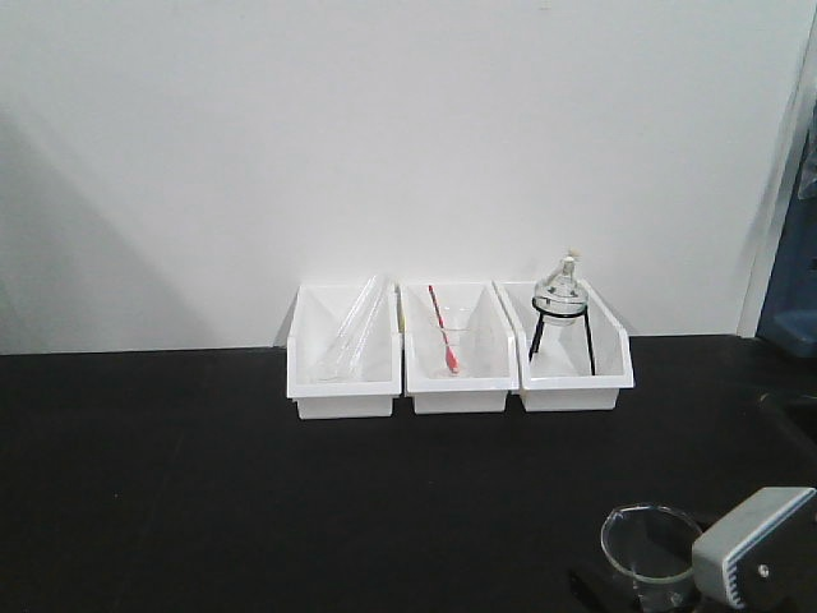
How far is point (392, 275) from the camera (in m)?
1.03
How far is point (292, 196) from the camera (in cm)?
96.5
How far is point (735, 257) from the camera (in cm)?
105.7
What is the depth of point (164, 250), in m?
0.99
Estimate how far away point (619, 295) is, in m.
1.07
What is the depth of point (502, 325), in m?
0.92
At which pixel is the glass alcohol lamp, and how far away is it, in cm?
(562, 285), 90.4 cm
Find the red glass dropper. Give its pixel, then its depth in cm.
(451, 359), 98.5 cm
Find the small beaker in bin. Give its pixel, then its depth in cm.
(457, 342), 101.3 cm
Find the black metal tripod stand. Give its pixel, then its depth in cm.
(540, 316), 103.6 cm
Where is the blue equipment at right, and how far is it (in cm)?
(788, 318), 105.8 cm
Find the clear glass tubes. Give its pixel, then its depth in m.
(340, 356), 0.997 m
